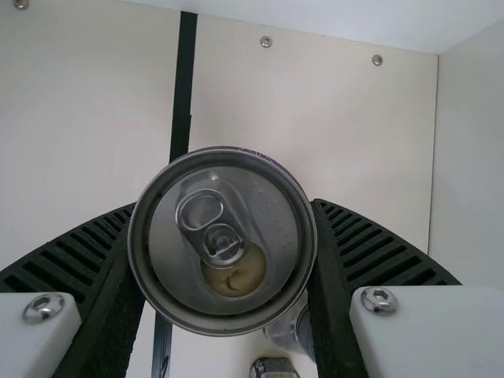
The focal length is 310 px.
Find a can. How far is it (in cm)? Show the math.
Position in the image: (223, 235)
Endpoints: (222, 146), (222, 335)
Size in pixels = 335 - 146 = 189 px
Physical size: about 5.5 cm
Depth = focal length * physical size / size in pixels = 310 * 5.5 / 189 = 9.0 cm
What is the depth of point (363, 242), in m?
0.091
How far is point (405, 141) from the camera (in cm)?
38.2
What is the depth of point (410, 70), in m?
0.385
